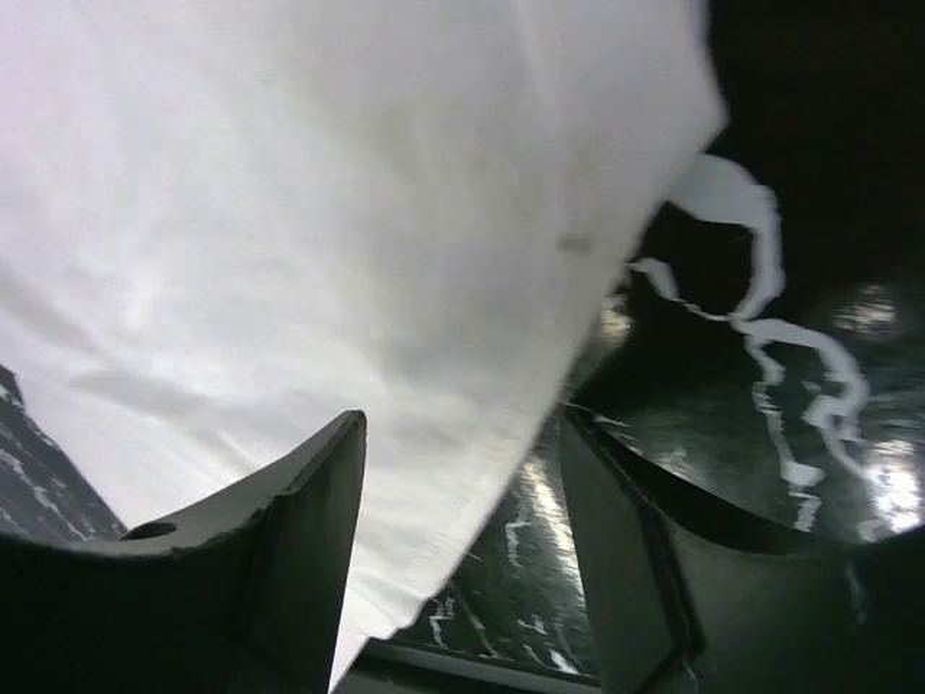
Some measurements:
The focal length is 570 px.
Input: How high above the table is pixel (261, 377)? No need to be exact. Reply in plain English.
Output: Pixel (261, 377) is 0 cm above the table.
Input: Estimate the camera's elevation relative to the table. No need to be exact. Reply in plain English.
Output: The camera is 11 cm above the table.
